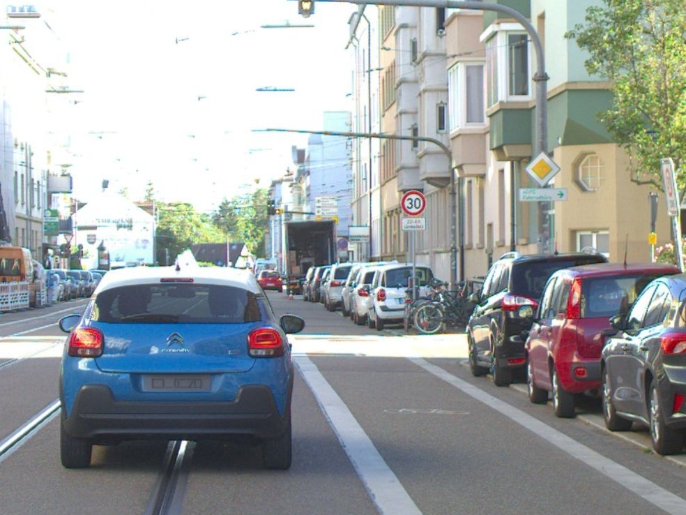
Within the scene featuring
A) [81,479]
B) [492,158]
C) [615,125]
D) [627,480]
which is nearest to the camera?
[81,479]

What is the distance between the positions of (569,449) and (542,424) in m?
2.91

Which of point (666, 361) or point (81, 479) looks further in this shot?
point (666, 361)

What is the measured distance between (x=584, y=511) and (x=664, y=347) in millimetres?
5158

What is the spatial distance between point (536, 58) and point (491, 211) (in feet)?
55.2

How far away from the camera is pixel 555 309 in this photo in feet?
85.6

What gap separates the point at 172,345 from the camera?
649 inches

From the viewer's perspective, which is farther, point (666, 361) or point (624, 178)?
point (624, 178)

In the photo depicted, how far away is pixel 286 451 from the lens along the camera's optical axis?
662 inches

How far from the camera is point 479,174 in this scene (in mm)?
79034

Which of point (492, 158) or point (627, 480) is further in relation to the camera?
point (492, 158)

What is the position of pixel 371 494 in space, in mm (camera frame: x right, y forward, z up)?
(185, 15693, -1543)

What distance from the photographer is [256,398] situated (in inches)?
647

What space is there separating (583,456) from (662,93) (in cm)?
3031

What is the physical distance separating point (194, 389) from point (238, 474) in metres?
0.89

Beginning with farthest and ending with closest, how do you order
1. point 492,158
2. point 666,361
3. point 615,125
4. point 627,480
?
point 492,158
point 615,125
point 666,361
point 627,480

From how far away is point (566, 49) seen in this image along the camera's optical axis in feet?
188

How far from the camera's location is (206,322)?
54.2 feet

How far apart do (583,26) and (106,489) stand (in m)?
38.9

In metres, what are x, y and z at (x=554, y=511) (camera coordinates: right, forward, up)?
(1.34, 15.19, -1.60)

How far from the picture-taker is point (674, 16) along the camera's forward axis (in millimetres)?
49678

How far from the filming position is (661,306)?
21.0 metres

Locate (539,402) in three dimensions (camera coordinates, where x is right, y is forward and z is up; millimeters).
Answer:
(2149, 26169, -1582)
